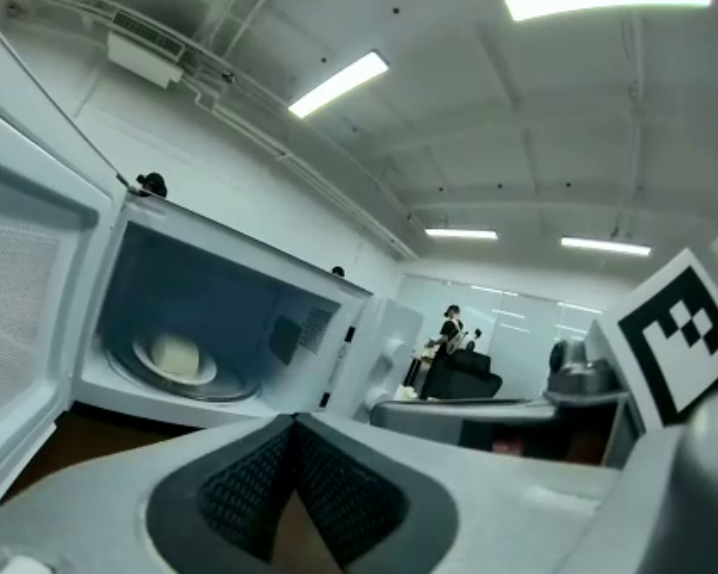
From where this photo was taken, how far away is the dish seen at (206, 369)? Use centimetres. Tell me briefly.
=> Roughly 31 centimeters.
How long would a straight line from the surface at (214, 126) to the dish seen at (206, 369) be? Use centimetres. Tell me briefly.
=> Best guess: 374 centimeters.
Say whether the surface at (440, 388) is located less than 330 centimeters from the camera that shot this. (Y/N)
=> Y
